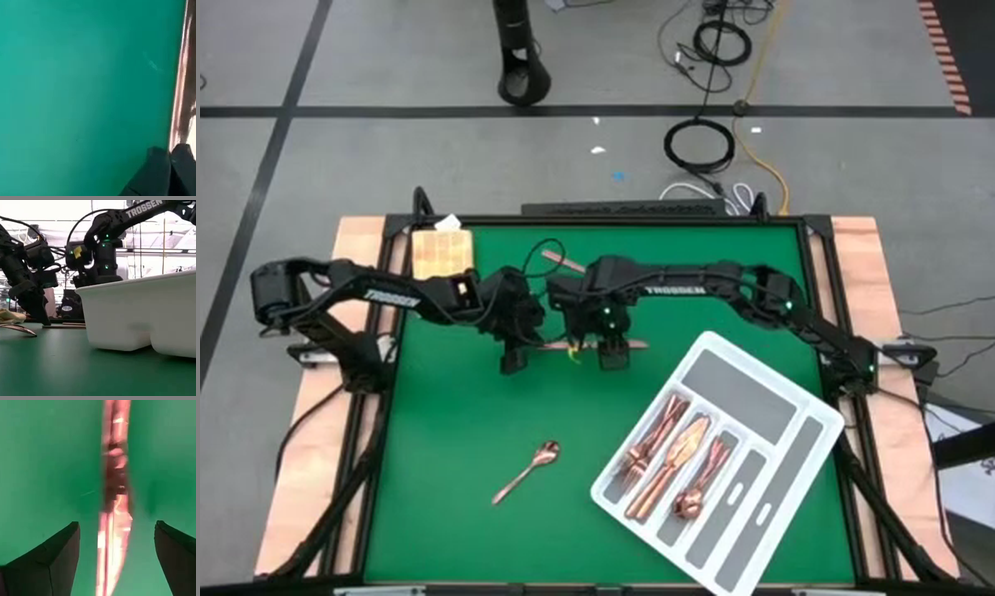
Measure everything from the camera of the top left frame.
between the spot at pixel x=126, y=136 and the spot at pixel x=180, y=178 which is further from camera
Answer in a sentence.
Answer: The spot at pixel x=126, y=136 is the farther one.
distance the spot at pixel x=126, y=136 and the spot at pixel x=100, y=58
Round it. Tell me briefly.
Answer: Straight line: 1 inch.
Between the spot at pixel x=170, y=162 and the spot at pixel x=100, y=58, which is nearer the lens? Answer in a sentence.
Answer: That's the spot at pixel x=170, y=162.
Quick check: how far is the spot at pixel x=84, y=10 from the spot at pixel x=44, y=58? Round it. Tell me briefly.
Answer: approx 1 inch
